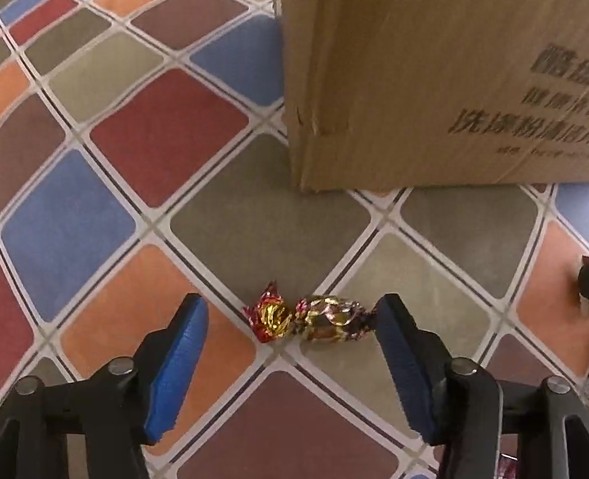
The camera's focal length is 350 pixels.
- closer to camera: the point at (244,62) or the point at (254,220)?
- the point at (254,220)
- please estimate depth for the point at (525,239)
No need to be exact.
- around 15 cm
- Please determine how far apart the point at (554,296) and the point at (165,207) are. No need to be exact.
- around 20 cm
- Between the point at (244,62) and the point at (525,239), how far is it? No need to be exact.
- around 18 cm
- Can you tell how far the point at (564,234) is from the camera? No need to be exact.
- around 15 cm
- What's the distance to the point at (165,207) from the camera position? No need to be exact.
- around 15 cm
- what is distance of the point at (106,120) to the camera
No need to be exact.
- around 16 cm
